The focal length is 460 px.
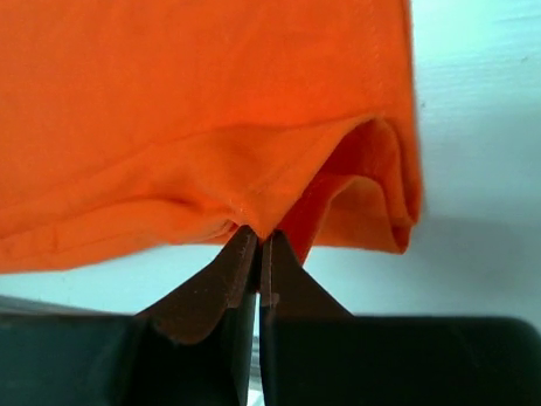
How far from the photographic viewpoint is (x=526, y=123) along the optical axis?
175 mm

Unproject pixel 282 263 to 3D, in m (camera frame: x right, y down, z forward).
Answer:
(0.003, 0.014, 0.109)

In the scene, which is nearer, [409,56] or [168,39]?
[409,56]

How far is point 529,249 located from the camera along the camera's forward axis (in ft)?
0.639

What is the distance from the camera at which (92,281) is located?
33.6cm

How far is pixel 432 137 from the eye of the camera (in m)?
0.193

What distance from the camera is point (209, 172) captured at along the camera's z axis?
0.224m

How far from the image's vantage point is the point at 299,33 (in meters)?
0.197

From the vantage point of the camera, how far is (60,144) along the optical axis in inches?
11.33

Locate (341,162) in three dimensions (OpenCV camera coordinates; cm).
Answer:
(3.2, -1.8, 20.4)

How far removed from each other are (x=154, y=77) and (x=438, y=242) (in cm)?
16.5

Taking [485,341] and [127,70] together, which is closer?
[485,341]

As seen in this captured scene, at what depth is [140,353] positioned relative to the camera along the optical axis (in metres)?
0.035

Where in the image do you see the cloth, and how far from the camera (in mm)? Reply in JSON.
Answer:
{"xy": [140, 52], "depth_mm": 236}

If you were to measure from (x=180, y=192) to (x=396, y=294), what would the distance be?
0.419ft

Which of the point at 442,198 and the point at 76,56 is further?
the point at 76,56

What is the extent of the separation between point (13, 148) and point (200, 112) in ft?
0.505

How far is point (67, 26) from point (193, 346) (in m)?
0.254
